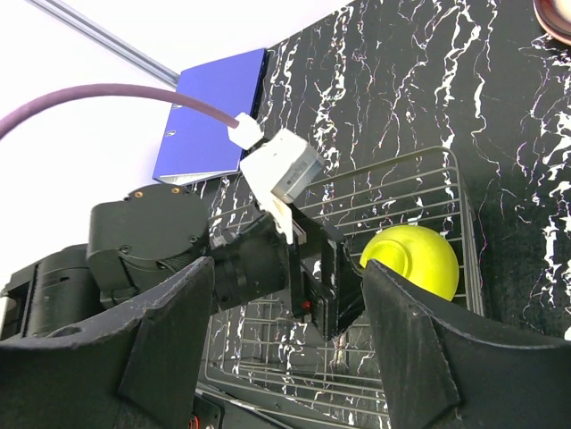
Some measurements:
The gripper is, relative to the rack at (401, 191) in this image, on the left.
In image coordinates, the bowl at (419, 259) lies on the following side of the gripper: right.
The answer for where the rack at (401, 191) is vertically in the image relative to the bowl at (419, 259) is up.
